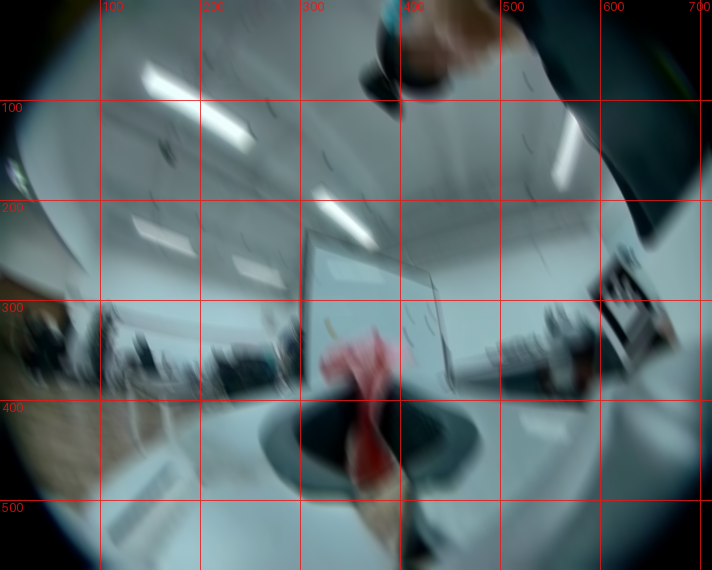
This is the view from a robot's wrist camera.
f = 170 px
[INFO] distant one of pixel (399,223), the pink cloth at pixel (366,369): Pixel (399,223).
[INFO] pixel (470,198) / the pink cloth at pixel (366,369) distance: 3.96m.
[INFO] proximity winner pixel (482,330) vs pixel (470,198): Pixel (482,330).
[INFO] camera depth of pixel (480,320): 2.45m.
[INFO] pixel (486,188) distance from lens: 2.52m.
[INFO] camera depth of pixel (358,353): 0.11m.
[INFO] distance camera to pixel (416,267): 3.45m.
